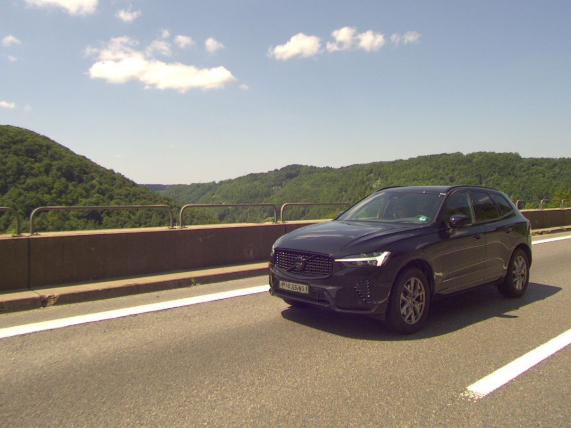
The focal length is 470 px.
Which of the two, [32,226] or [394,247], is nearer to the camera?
[394,247]

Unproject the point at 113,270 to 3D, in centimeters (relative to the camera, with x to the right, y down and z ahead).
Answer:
(-271, 85, 731)

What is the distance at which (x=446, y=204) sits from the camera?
20.3ft

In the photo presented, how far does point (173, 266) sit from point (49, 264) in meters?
2.03

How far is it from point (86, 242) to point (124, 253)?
63cm

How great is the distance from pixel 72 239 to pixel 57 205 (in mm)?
560

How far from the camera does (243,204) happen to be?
9.36 metres

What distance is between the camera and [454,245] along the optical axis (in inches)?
233

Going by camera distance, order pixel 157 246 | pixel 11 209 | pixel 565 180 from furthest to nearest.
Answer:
pixel 565 180
pixel 157 246
pixel 11 209

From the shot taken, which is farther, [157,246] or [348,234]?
[157,246]

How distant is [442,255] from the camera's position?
5693 mm

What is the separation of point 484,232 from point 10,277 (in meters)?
6.45

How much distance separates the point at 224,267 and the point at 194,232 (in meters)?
0.81

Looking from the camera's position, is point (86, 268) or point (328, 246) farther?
point (86, 268)

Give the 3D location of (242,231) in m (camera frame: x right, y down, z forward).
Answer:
(-0.84, 0.33, 9.07)

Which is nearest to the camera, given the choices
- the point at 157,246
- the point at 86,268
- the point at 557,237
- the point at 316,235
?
the point at 316,235

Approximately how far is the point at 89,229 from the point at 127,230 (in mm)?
625

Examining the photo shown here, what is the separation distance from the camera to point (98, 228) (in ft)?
24.6

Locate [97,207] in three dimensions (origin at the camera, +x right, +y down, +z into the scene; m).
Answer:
(-2.99, -0.10, 7.31)

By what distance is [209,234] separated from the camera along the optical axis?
28.1 feet

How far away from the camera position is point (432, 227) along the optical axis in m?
5.61

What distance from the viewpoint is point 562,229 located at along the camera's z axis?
19.3 metres

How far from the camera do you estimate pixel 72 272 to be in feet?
22.5
